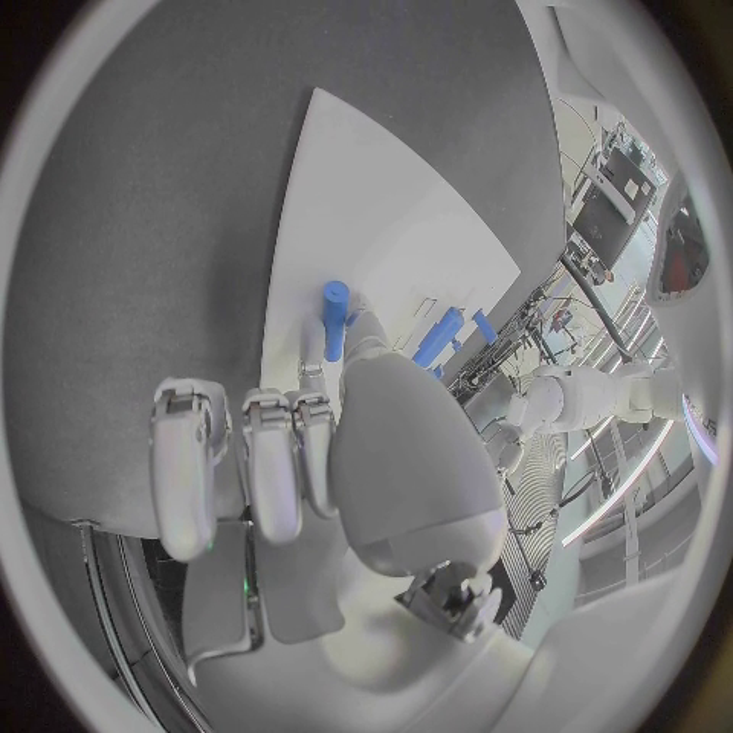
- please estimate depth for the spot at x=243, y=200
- The camera is 6.6cm from the spot at x=243, y=200.
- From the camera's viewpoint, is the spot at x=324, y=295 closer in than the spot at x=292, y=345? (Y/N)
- Y
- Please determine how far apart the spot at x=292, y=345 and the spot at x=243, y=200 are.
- Best guess: 8.0cm.
